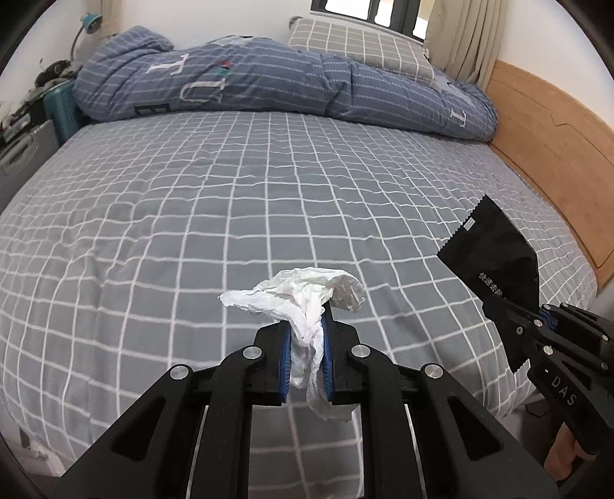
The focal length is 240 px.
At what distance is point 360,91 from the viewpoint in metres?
0.611

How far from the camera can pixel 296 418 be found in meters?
0.145

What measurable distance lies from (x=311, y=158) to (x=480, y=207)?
36.5 centimetres

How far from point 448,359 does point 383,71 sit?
867mm

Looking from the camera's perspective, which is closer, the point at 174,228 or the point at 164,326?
the point at 164,326

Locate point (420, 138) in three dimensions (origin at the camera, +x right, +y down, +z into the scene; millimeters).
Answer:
(425, -415, 719)

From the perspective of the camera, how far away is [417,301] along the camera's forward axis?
0.771ft

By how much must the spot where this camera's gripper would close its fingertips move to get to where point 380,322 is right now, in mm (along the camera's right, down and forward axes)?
(74, 34, 83)

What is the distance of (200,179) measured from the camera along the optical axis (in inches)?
13.19

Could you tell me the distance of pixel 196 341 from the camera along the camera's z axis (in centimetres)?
17.7

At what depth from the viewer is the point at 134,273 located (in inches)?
7.92

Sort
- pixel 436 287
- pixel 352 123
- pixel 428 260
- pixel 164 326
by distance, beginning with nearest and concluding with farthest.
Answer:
1. pixel 164 326
2. pixel 436 287
3. pixel 428 260
4. pixel 352 123

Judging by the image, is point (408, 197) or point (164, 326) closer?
point (164, 326)

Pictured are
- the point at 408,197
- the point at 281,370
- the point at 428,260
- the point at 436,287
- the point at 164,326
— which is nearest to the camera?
the point at 281,370

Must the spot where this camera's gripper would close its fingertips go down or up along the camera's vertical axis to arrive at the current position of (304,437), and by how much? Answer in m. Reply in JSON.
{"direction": "down", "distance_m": 0.102}

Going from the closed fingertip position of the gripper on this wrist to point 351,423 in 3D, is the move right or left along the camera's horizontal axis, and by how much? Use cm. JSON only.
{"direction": "right", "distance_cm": 3.7}

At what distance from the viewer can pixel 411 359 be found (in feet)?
0.602

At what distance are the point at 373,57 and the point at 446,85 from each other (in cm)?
37.3

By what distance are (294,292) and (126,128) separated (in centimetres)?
81.5

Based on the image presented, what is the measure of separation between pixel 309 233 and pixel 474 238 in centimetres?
18.9

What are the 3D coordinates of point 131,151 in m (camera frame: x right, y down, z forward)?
(-0.409, -0.236, 0.408)

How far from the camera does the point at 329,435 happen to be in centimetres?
13.8

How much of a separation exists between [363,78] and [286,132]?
1.158 ft

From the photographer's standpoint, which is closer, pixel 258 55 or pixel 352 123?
pixel 258 55

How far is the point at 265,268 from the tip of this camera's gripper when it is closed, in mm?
122

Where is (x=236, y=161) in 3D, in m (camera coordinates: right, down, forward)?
(-0.122, -0.163, 0.394)

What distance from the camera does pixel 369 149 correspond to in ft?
1.769
